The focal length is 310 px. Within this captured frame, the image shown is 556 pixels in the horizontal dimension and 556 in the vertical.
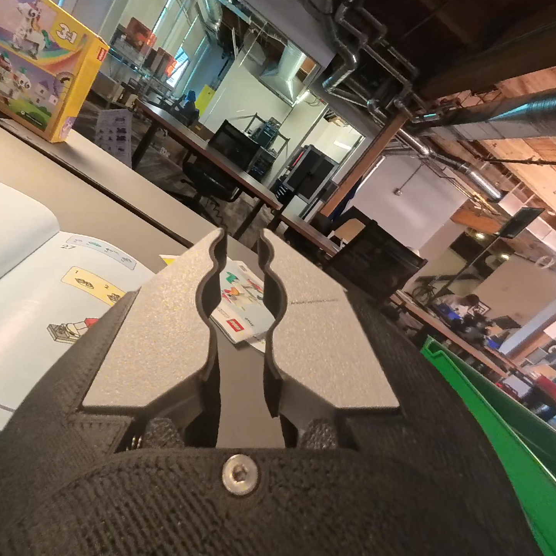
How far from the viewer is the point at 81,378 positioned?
0.219 feet

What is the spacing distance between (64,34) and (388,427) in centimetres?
48.2

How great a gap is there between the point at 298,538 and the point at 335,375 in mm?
32

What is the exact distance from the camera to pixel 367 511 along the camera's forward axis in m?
0.050

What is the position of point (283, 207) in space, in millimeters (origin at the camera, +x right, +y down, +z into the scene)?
(18, -477, 2069)

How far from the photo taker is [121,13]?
4054 mm

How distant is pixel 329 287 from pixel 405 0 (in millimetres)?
4935

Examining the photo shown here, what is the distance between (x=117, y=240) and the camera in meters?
0.287

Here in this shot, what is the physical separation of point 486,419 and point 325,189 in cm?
439.2

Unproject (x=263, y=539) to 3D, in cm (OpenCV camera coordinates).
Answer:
(-0.3, 3.6, 4.6)

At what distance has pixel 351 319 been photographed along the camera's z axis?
0.089 m

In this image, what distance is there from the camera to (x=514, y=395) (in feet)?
15.889

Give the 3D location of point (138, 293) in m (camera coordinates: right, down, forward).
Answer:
(-0.043, 0.005, 0.091)

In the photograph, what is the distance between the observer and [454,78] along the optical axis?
12.331ft

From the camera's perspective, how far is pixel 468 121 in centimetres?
381.8

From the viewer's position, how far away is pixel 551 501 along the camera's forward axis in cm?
18.5

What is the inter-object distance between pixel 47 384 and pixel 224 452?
0.043m
